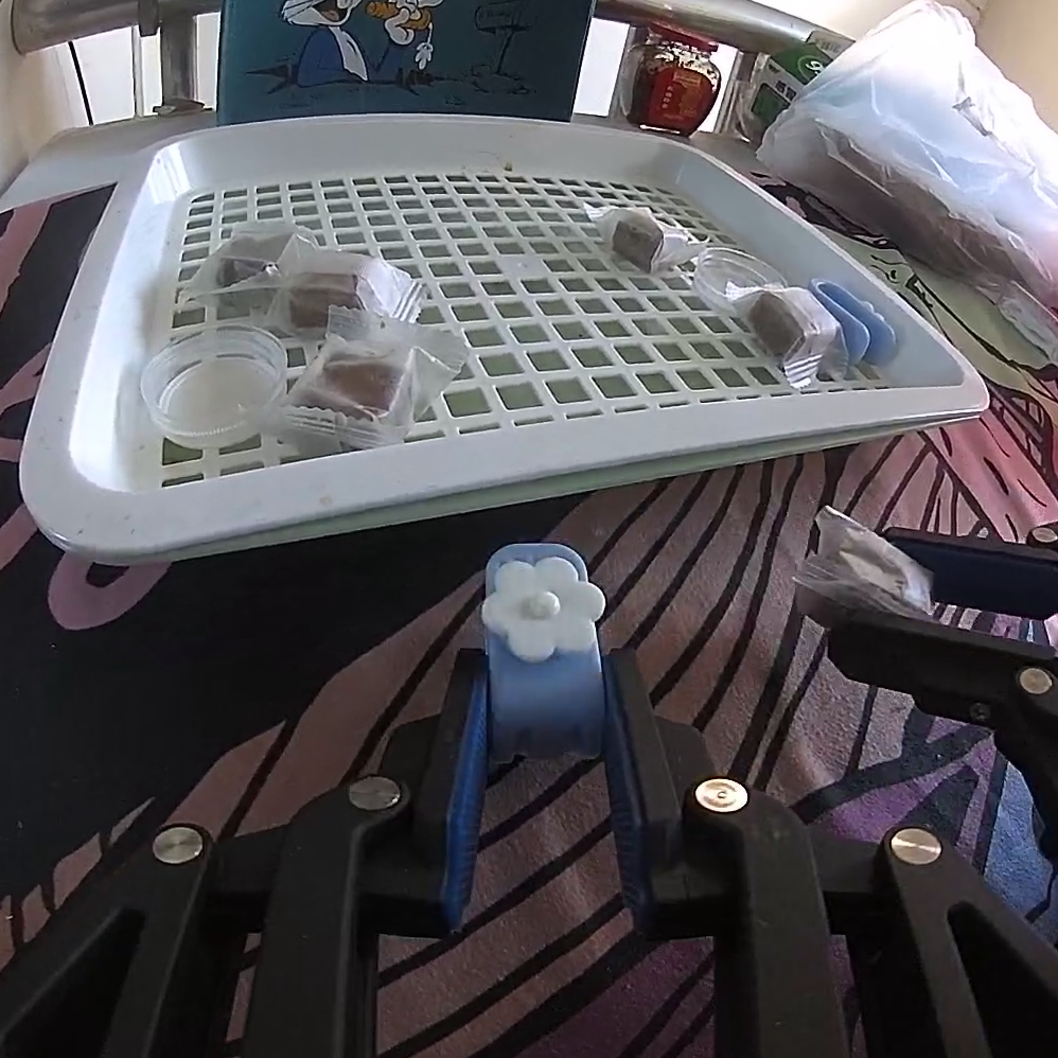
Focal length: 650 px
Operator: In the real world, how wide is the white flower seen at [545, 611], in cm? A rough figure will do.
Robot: Looks like 2 centimeters.
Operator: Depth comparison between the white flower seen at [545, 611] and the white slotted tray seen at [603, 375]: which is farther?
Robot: It would be the white slotted tray.
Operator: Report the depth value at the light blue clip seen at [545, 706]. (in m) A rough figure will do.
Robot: About 0.11 meters from the camera.
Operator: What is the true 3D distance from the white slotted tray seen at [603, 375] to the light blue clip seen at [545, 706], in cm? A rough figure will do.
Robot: Estimated: 12 centimeters.
